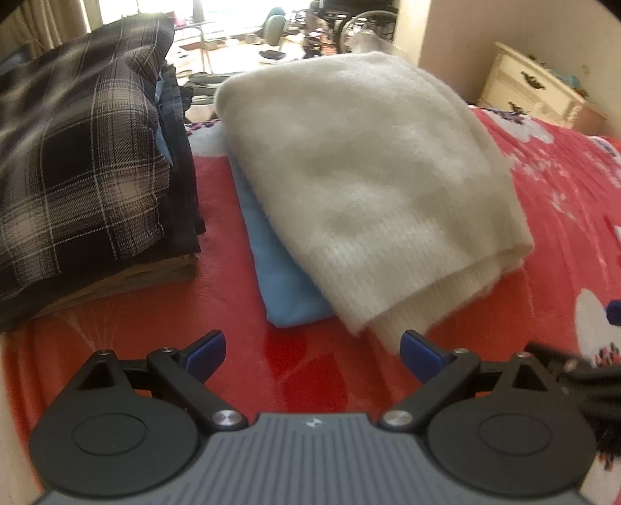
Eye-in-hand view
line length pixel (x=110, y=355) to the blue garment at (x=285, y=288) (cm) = 13
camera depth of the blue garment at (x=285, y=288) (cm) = 20
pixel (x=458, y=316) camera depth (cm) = 21
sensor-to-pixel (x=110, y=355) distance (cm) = 8
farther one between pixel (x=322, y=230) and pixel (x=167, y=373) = pixel (x=322, y=230)
